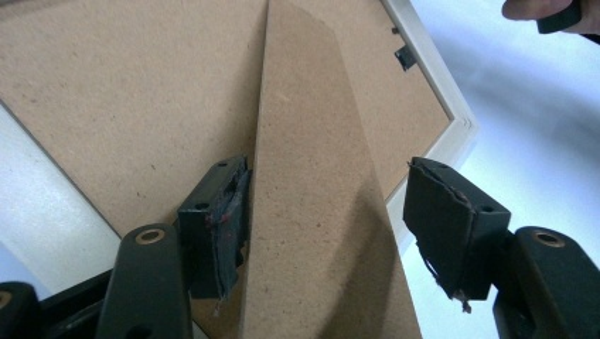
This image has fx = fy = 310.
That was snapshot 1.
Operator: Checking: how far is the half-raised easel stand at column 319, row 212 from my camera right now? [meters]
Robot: roughly 0.088 m
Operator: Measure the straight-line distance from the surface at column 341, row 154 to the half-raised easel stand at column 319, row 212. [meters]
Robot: roughly 0.029 m
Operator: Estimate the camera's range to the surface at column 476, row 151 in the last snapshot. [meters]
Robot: roughly 0.244 m
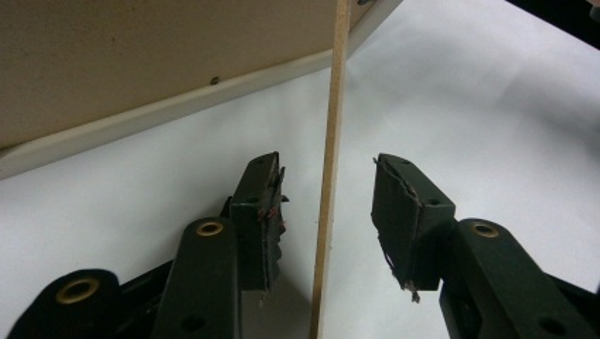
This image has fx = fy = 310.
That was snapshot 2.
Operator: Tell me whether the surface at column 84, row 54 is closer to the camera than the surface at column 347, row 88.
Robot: yes
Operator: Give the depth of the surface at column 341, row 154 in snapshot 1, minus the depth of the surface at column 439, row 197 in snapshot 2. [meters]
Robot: 0.032 m
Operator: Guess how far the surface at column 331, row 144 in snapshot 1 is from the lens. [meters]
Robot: roughly 0.111 m
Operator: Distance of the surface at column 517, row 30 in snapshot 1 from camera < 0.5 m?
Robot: yes
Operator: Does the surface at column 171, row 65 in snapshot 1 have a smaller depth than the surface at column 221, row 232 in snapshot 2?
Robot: no
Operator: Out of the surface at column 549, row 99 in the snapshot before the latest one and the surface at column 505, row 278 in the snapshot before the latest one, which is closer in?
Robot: the surface at column 505, row 278 in the snapshot before the latest one
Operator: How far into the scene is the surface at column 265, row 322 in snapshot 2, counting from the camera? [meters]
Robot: roughly 0.141 m
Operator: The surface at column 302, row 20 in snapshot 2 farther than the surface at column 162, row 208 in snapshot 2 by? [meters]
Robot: roughly 0.025 m
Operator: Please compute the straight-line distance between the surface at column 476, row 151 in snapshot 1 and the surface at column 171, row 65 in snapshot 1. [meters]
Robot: roughly 0.227 m
